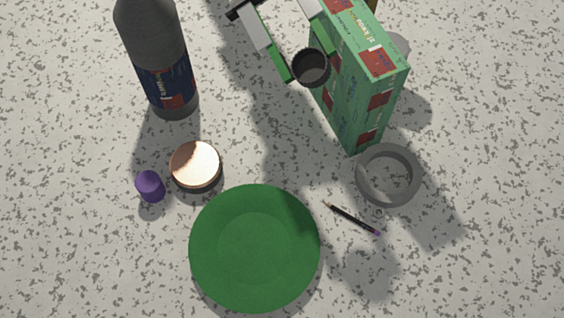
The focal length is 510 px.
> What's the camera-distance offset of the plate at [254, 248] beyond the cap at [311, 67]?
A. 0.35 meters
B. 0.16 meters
B
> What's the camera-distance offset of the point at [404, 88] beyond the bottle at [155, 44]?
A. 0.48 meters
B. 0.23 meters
B
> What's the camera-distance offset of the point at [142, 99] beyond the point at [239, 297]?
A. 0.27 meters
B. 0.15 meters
B
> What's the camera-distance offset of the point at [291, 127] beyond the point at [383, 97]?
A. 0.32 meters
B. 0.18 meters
B
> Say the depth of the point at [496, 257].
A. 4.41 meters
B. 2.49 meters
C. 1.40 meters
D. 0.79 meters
D
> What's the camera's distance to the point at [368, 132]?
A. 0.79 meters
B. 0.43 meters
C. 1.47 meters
A
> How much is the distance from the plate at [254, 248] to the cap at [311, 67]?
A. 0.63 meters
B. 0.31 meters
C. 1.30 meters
B
